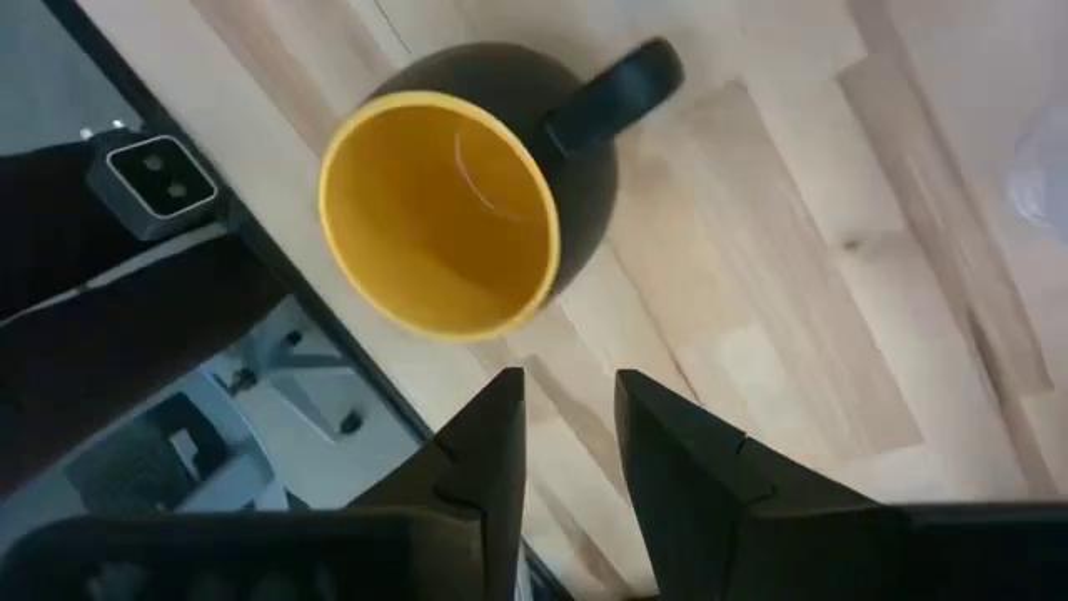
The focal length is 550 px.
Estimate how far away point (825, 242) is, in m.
0.251
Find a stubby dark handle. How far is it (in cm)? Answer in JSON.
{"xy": [609, 90], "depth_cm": 16.0}
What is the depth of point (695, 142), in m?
0.246
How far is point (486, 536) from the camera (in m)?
0.057
